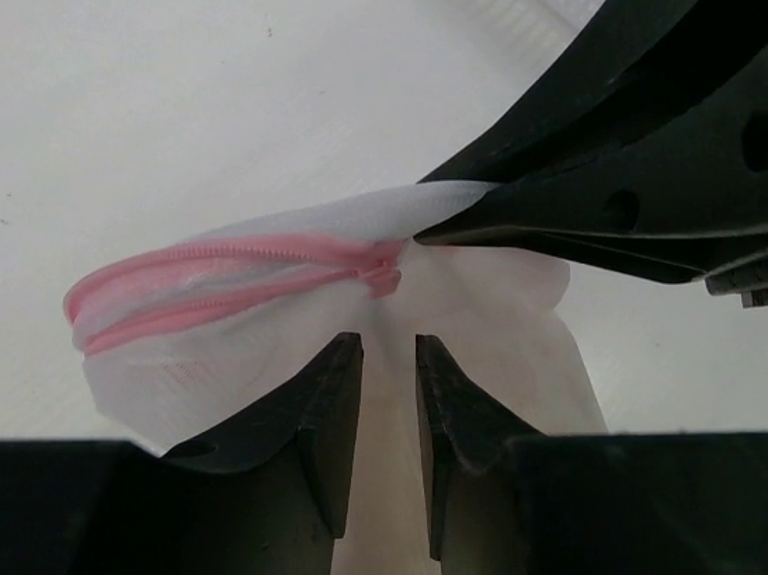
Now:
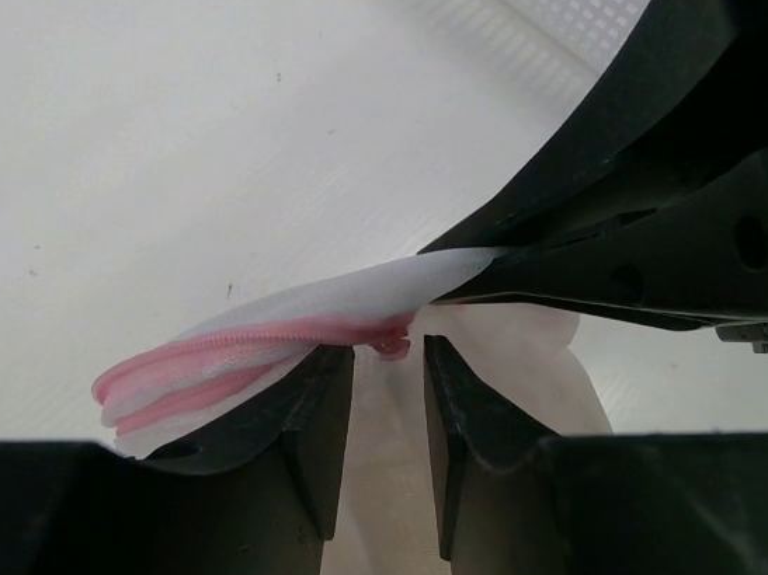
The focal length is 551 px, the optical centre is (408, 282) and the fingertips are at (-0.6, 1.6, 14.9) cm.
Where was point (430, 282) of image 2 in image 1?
[422, 209]
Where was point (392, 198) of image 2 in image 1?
[382, 162]
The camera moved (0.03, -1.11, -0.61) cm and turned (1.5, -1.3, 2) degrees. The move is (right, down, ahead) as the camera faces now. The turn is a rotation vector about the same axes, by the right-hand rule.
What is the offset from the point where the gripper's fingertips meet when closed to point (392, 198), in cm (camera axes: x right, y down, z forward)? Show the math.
In image 1: (382, 162)
Lens distortion: small
With the camera's turn undone = (382, 162) rotated by (-1.5, 1.3, -2) degrees = (391, 178)
Parallax in y = 178 - 198 = -20 px
Pixels from centre = 178 - 282 = -104 px
Depth = (focal length · move down - pixels from centre · move ahead) / parallax = (551 · (-1.11) - (-104) · (-0.61)) / (-20) = (-611.61 - 63.44) / (-20) = -675.05 / (-20) = 33.8 cm
Right of the camera = (x - centre x) · depth / focal length = (392 - 408) · 33.8 / 551 = -1.0 cm
Down from the camera = (y - centre y) · depth / focal length = (198 - 282) · 33.8 / 551 = -5.2 cm
From the fingertips = (right, down, depth) - fingertips = (-1.0, -5.2, 33.8) - (-0.6, 1.6, 14.9) = (-0.4, -6.8, 18.9) cm
Between the fingers? no
